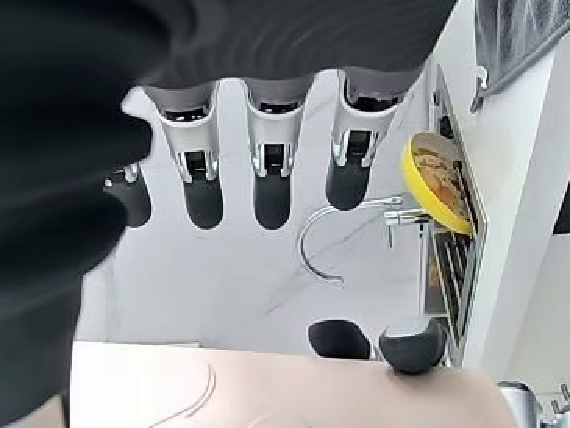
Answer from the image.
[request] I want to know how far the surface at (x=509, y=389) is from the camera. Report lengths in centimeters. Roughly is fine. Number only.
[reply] 20
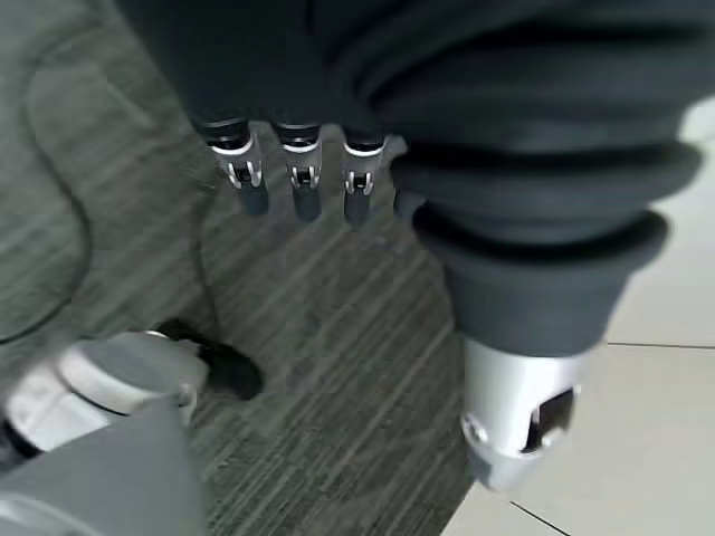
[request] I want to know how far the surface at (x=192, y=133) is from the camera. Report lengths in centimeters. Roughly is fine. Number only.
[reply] 59
